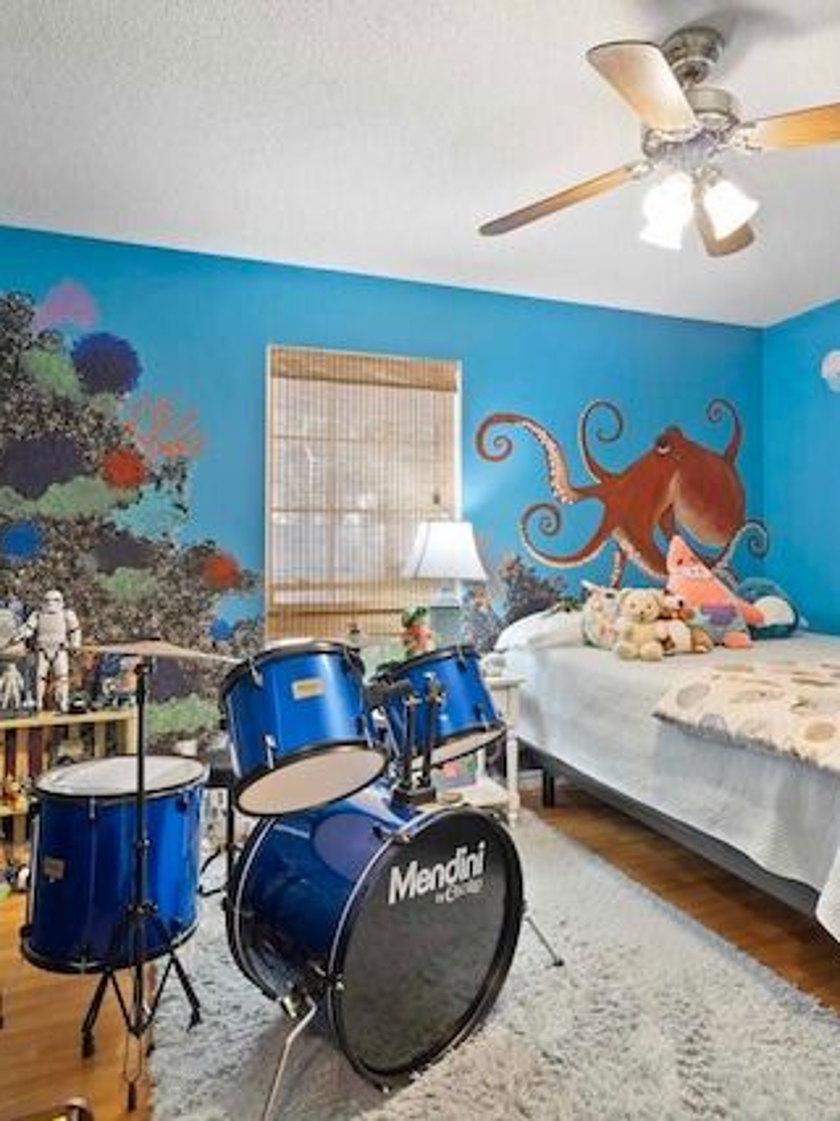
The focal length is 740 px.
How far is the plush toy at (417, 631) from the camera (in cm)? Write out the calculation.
Edges: (412, 607), (420, 655)
True size ≈ 20.2 cm
Size in pixels = √((420 − 412)² + (655 − 607)²) = 49 px
Depth = focal length × true size ÷ size in pixels = 740 × 20.2 ÷ 49 = 305.1 cm
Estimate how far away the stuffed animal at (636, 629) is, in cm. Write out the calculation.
Edges: (642, 588), (642, 660)
True size ≈ 30.4 cm
Size in pixels = 660 − 588 = 72 px
Depth = focal length × true size ÷ size in pixels = 740 × 30.4 ÷ 72 = 312.4 cm
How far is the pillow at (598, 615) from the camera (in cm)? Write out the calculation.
Edges: (601, 585), (598, 648)
True size ≈ 28.5 cm
Size in pixels = √((601 − 598)² + (648 − 585)²) = 63 px
Depth = focal length × true size ÷ size in pixels = 740 × 28.5 ÷ 63 = 334.8 cm
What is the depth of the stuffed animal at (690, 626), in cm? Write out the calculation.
Edges: (664, 591), (701, 653)
True size ≈ 31.2 cm
Size in pixels = √((701 − 664)² + (653 − 591)²) = 72 px
Depth = focal length × true size ÷ size in pixels = 740 × 31.2 ÷ 72 = 320.7 cm
